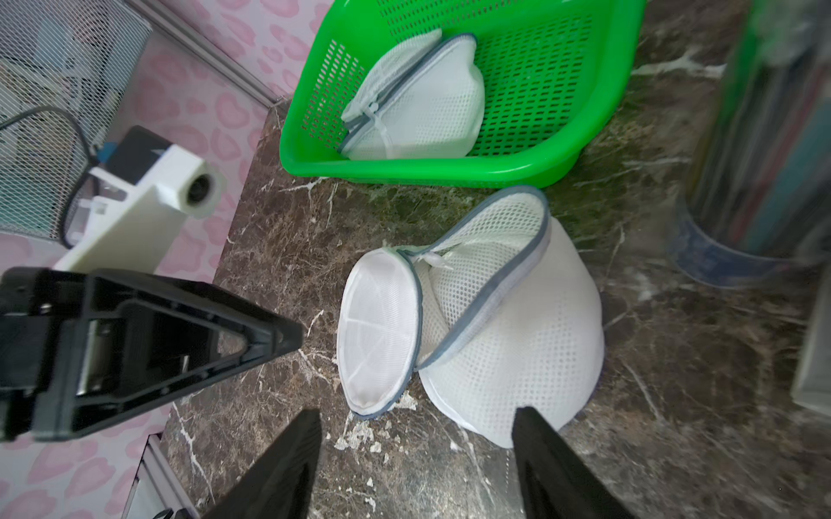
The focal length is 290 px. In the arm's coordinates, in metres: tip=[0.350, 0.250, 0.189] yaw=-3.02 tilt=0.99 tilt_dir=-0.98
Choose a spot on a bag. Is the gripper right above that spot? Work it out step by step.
Bag: pixel (507, 337)
Spot straight below the gripper: (515, 407)
Gap right in the image ≈ 0.005 m, ignoring height (the point only appears left of the landing spot because of the viewpoint)
Gap up in the image ≈ 0.039 m
Image right, in the arm's axes = (cos(yaw), sin(yaw)) = (cos(-3.02), sin(-3.02)) = (-0.993, -0.121)
Image up, in the arm's axes = (-sin(yaw), cos(yaw)) = (0.121, -0.993)
Move = gap right * image right + gap up * image up = 0.005 * (-0.993, -0.121) + 0.039 * (0.121, -0.993) = (0.000, -0.039) m
Goal = tip + move = (0.350, 0.250) + (0.000, -0.039) = (0.350, 0.211) m
Length of the move = sqrt(0.000^2 + (-0.039)^2) = 0.039 m
Lined up (within 0.02 m)? 0.039 >= 0.02, so no
